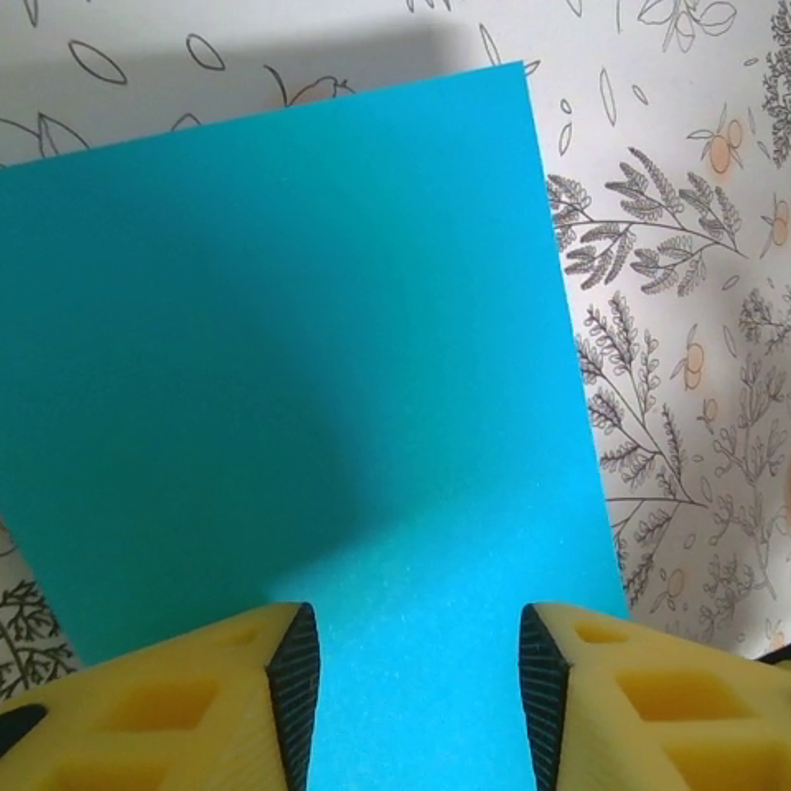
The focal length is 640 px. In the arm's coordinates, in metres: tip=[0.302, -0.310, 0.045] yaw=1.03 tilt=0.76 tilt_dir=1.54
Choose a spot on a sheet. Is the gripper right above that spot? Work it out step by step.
Sheet: at (254, 361)
Where the gripper would land: (366, 602)
Gap right in the picture: about -0.017 m
Gap up in the picture: about 0.040 m
Picture right, in the arm's axes = (cos(yaw), sin(yaw)) = (cos(1.03), sin(1.03)) = (0.515, 0.857)
Picture up, in the arm's axes = (-sin(yaw), cos(yaw)) = (-0.857, 0.515)
Move = gap right * picture right + gap up * picture up = -0.017 * (0.515, 0.857) + 0.040 * (-0.857, 0.515) = (-0.043, 0.006) m
New position = tip + move = (0.302, -0.310) + (-0.043, 0.006) = (0.259, -0.304) m
Length of the move = sqrt((-0.043)^2 + 0.006^2) = 0.043 m
Lined up (within 0.02 m)? 0.043 >= 0.02, so no
